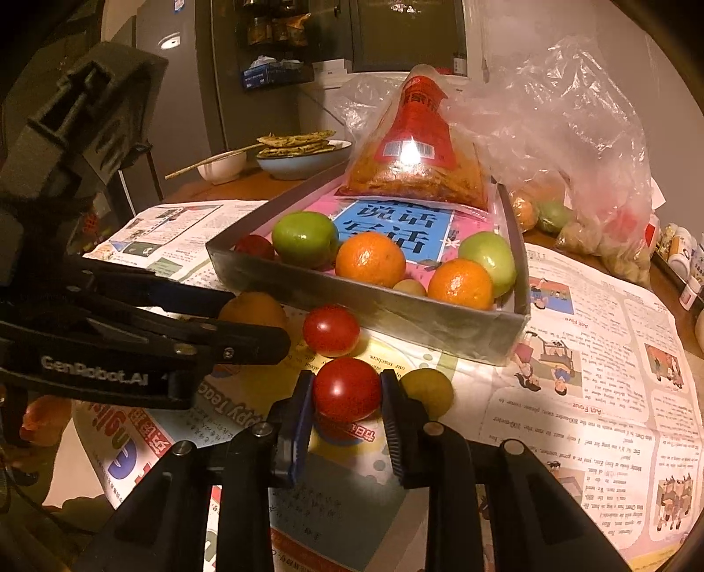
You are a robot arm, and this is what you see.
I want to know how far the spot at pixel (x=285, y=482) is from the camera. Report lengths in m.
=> About 0.064 meters.
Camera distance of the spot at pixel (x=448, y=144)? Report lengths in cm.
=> The camera is 27.1 centimeters from the spot at pixel (x=448, y=144).
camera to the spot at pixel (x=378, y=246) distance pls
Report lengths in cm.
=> About 15.1 centimeters from the camera.
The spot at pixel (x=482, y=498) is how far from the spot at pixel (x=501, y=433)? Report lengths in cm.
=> Best guess: 3.7 centimeters.
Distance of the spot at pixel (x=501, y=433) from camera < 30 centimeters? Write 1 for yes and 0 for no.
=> 1
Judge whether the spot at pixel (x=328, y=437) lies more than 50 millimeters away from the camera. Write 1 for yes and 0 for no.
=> 1
